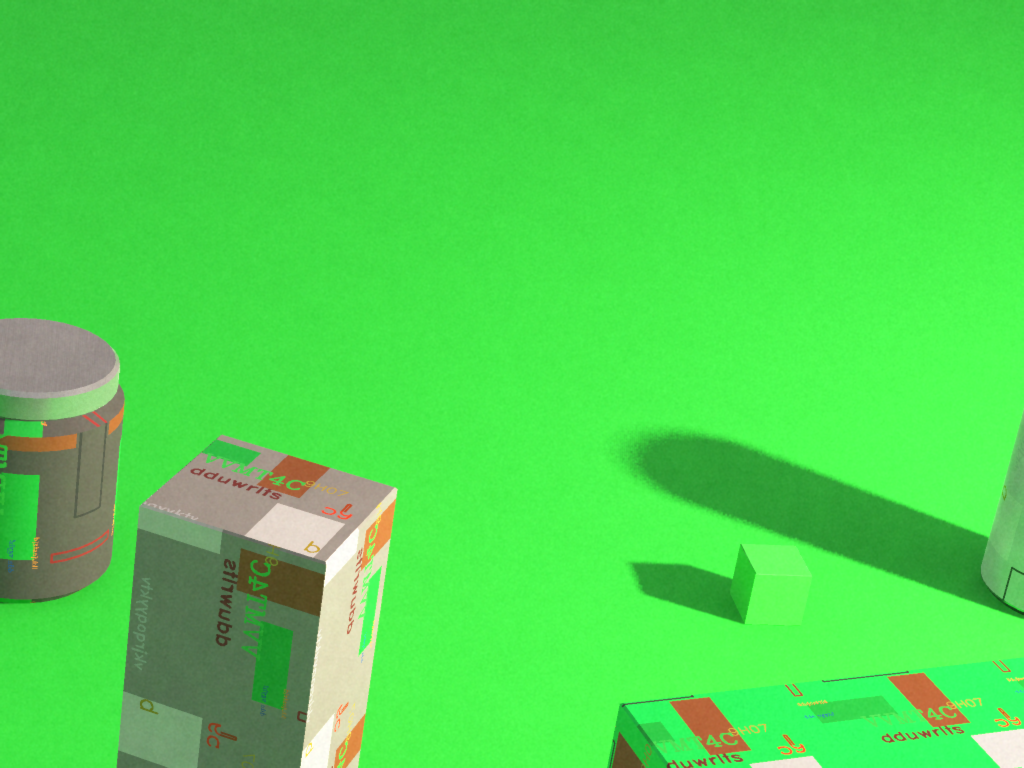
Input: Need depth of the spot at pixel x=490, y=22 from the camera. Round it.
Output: Looks like 203 cm.
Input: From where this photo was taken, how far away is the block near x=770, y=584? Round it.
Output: I'd estimate 117 cm.
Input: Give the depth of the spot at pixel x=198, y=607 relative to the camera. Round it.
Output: 81 cm.
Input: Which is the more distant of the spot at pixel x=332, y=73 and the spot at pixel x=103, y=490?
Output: The spot at pixel x=332, y=73 lies farther out.
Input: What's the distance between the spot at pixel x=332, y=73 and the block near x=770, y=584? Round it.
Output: Around 81 cm, point to point.
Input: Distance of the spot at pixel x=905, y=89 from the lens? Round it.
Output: 203 cm.
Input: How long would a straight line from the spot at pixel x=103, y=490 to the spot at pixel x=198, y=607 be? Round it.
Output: Around 30 cm.
